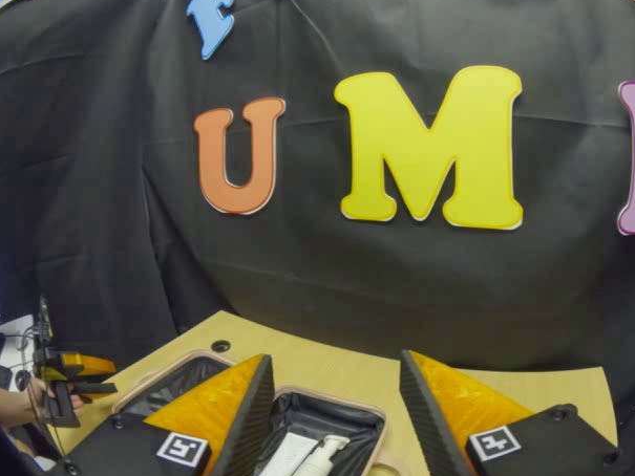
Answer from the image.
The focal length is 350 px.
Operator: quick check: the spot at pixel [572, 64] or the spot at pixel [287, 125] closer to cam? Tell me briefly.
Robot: The spot at pixel [572, 64], it seems.
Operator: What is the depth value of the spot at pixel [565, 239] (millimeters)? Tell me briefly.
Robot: 534 mm, roughly.
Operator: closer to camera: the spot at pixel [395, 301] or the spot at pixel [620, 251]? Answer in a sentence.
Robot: The spot at pixel [620, 251] is closer.
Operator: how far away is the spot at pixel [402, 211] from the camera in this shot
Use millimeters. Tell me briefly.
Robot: Close to 717 mm.
